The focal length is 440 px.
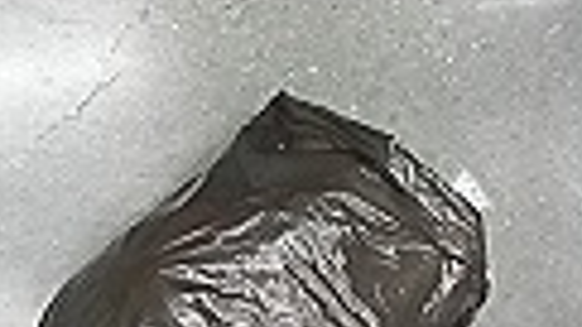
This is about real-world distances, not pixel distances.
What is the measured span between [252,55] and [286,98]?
0.130m

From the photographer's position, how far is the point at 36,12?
461mm

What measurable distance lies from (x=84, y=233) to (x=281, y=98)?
0.238 m

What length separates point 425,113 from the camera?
0.628m

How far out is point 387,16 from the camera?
0.623 m

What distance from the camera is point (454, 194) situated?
325mm

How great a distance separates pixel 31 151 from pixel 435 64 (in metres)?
0.530

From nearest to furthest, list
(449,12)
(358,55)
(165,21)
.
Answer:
(165,21) < (358,55) < (449,12)

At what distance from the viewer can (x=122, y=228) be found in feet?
1.503

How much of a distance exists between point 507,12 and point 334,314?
0.670 meters

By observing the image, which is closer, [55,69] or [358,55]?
[55,69]

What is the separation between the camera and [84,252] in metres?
0.443

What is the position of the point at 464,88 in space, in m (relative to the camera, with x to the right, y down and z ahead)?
(0.268, -0.115, 0.666)

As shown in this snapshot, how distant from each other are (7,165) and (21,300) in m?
0.129

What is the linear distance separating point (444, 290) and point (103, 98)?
0.383 m

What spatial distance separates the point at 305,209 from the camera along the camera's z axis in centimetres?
29.2

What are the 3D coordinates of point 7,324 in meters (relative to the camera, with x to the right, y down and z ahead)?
(-0.262, 0.150, 0.415)

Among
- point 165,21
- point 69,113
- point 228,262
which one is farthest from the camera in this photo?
point 165,21

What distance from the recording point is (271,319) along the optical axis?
266 mm

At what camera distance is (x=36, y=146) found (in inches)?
17.50

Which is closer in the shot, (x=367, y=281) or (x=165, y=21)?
(x=367, y=281)

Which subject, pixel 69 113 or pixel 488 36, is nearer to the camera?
pixel 69 113

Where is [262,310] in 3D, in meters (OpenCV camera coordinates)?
(-0.017, 0.091, 0.266)
